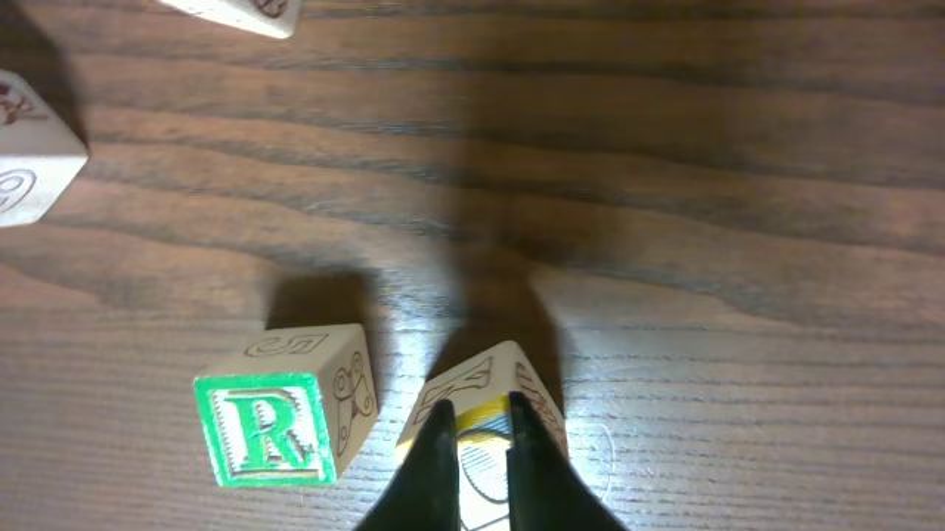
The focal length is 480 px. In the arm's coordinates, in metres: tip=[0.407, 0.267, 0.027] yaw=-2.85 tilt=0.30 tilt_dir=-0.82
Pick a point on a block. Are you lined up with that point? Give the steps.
Block: at (287, 396)
Going straight down, the gripper lands at: (466, 438)
Gap right in the picture ≈ -0.040 m
Gap up in the picture ≈ 0.005 m
Picture right, in the arm's axes = (cos(yaw), sin(yaw)) = (cos(-2.85), sin(-2.85)) = (-0.958, -0.287)
Picture up, in the arm's axes = (-sin(yaw), cos(yaw)) = (0.287, -0.958)
Move = gap right × picture right + gap up × picture up = -0.040 × (-0.958, -0.287) + 0.005 × (0.287, -0.958) = (0.040, 0.007) m
New position = tip + move = (0.407, 0.267) + (0.040, 0.007) = (0.447, 0.274) m
Length of the move = √(0.040² + 0.007²) = 0.041 m
Lined up (within 0.02 m)? 0.041 ≥ 0.02, so no
